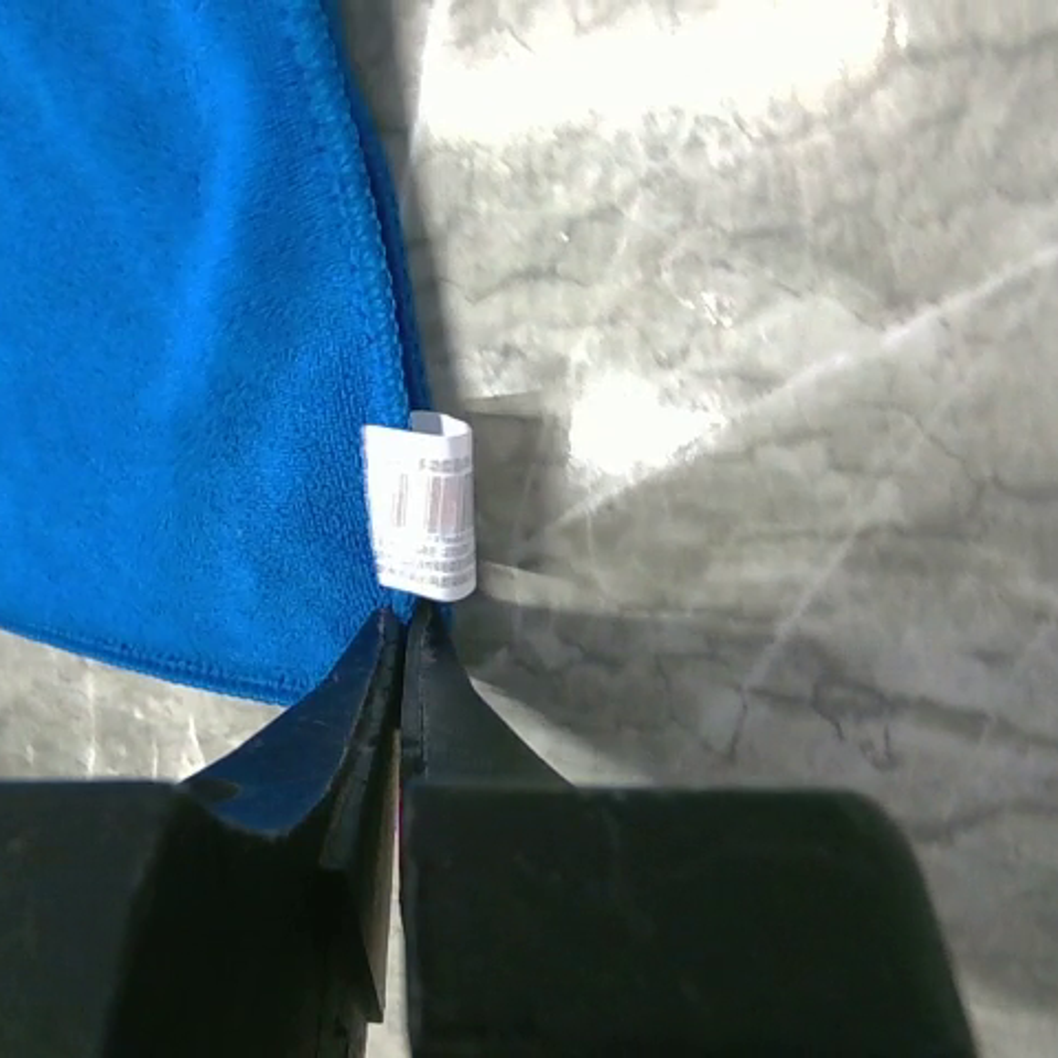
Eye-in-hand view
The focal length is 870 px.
What's the span of the small white label @ (424, 463) along its longest direction? Give it in inches. Digits only.
1.1

Give me the range from the camera to the small white label @ (424, 463). Give it in inches. Digits only.
5.1

Depth of the blue towel @ (60, 274) from the viewer? Give it in inches. Digits only.
7.3

